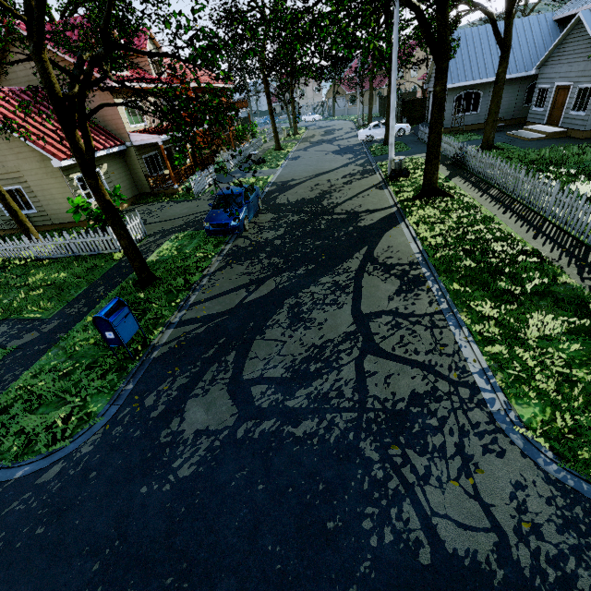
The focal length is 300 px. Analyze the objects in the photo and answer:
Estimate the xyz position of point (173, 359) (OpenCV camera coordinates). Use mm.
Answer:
(-2761, 1448, 6668)

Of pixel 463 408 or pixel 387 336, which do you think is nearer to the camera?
pixel 463 408

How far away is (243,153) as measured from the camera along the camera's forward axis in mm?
27953

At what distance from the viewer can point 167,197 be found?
19.1 metres

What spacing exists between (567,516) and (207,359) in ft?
19.9

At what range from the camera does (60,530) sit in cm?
410

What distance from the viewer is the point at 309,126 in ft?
159

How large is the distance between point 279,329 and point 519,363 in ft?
15.6

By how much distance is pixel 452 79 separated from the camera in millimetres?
21844

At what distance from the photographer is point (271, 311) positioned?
7.64 m

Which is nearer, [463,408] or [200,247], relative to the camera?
[463,408]

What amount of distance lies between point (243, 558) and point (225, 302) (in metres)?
5.76

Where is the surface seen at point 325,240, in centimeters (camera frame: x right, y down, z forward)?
(110, -201, 1080)

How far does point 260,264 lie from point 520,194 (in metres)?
10.4

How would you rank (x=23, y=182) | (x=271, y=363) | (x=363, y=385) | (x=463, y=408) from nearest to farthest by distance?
1. (x=463, y=408)
2. (x=363, y=385)
3. (x=271, y=363)
4. (x=23, y=182)

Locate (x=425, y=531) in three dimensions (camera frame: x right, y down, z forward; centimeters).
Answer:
(155, 282, 354)

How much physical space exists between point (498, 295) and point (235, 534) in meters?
7.00

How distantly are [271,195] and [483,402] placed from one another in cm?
1502

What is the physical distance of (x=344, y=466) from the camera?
4.26 metres

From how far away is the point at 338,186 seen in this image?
54.0ft

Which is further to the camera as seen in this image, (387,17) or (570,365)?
(387,17)

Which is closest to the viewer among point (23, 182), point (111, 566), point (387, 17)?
point (111, 566)

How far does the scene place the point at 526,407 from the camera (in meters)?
4.61
